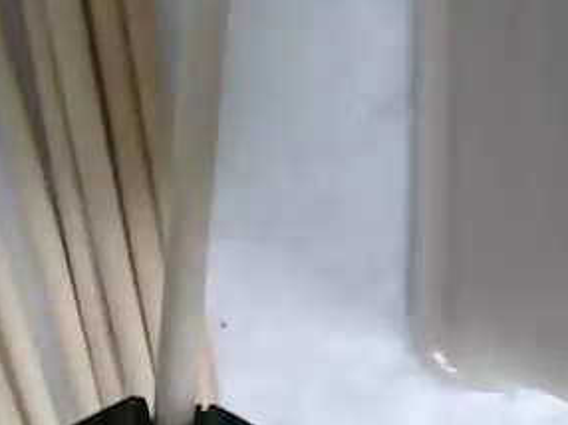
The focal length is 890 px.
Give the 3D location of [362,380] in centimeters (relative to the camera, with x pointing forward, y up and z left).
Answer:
(18.7, -3.5, -1.6)

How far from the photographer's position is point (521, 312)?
15.8cm

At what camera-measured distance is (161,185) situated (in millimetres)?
172

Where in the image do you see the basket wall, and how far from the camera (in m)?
(545, 106), 0.150 m

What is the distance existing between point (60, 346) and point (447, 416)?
8.3cm

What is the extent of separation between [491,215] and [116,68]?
7.5 cm

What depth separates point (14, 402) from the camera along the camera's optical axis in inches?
6.58

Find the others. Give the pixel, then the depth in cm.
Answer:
[34, 187], 16.7 cm

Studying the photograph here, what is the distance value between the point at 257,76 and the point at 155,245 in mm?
39

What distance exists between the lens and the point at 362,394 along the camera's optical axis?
7.34 inches

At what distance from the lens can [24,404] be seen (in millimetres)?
167

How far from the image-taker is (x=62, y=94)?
0.551 ft

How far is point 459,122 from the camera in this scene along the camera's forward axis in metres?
0.179

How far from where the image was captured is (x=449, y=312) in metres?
0.185

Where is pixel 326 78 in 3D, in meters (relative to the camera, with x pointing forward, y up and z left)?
(0.184, 0.027, -0.008)
